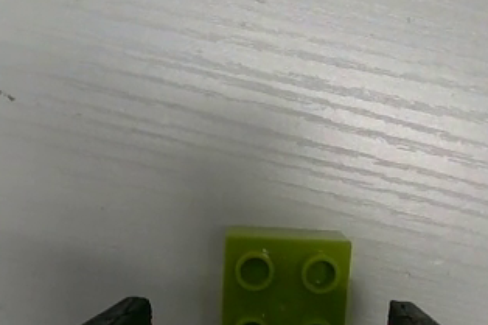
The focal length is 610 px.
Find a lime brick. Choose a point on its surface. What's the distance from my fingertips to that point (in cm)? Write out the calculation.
Where the fingertips would meet: pixel (266, 314), depth ~ 14.9 cm
Lime brick: pixel (285, 313), depth ~ 15.3 cm
Ahead = object depth - fingertip depth = 15.3 - 14.9 = 0.4 cm
Right of the fingertips ~ 0.5 cm
Down from the fingertips ~ 0.0 cm
Straight-line distance = sqrt(ahead**2 + right**2 + down**2) = sqrt(0.4**2 + 0.5**2 + 0.0**2) = 0.6 cm
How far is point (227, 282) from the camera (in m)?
0.152
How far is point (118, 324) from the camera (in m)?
0.124
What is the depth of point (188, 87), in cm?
16.3
